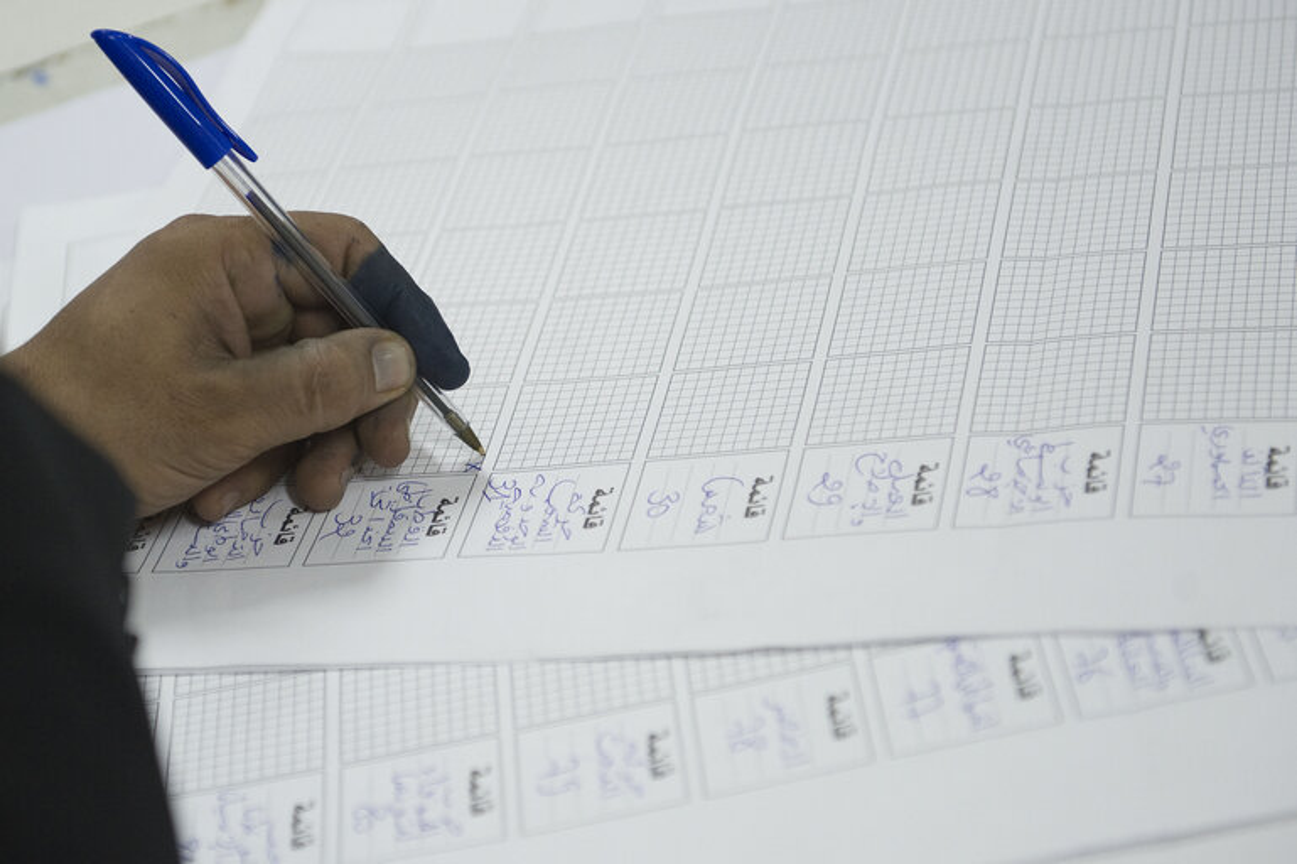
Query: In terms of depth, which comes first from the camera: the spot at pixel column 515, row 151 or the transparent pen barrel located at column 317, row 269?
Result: The transparent pen barrel located at column 317, row 269
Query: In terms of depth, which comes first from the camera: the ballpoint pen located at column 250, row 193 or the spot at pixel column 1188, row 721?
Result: The spot at pixel column 1188, row 721
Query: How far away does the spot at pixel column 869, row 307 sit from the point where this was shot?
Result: 52 centimetres
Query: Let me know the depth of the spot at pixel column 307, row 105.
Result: 66 centimetres
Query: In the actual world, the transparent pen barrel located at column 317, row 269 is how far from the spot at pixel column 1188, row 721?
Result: 24 centimetres
